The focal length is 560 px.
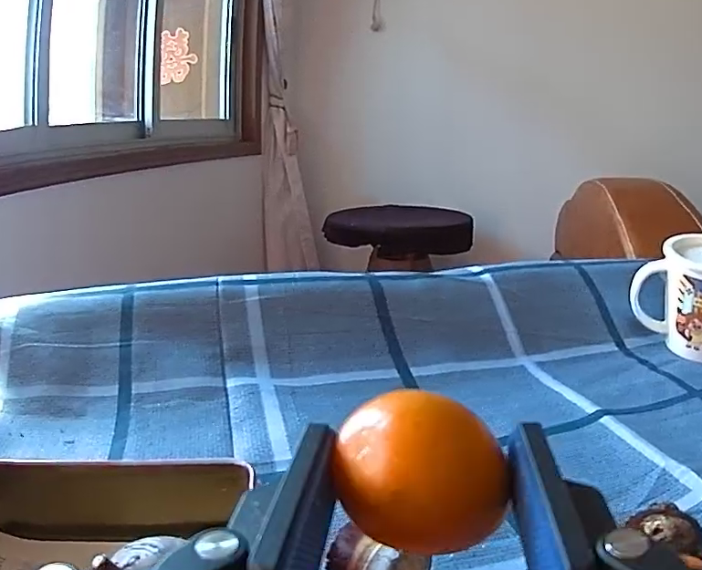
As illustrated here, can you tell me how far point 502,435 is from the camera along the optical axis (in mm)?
333

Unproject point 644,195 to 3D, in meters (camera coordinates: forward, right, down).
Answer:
(1.404, 0.820, -0.259)

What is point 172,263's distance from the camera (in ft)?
6.218

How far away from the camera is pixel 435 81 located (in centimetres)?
243.8

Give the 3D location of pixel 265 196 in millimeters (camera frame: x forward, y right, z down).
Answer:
(2504, -394, -400)

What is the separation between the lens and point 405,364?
1.395ft

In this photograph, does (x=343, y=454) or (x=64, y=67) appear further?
(x=64, y=67)

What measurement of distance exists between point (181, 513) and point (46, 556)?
0.076 meters

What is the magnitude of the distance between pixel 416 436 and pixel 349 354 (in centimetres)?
32.6

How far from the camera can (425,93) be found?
2464 mm

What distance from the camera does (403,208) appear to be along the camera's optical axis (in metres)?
2.376

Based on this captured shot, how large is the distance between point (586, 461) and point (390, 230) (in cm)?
181.5

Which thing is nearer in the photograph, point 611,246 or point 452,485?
point 452,485

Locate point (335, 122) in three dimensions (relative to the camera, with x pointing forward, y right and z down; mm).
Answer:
(2619, -86, -781)

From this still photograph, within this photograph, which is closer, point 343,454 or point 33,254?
point 343,454

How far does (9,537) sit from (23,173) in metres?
1.246

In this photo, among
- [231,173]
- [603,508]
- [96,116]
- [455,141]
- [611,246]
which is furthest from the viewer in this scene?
[455,141]

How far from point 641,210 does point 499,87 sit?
1234mm

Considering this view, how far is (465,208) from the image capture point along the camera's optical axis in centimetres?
254.3

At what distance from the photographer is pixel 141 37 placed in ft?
5.586

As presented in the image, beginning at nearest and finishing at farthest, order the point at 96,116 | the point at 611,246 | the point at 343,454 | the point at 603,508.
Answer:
the point at 603,508 < the point at 343,454 < the point at 611,246 < the point at 96,116

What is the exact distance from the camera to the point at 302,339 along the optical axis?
432mm

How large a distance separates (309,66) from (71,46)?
1375 millimetres
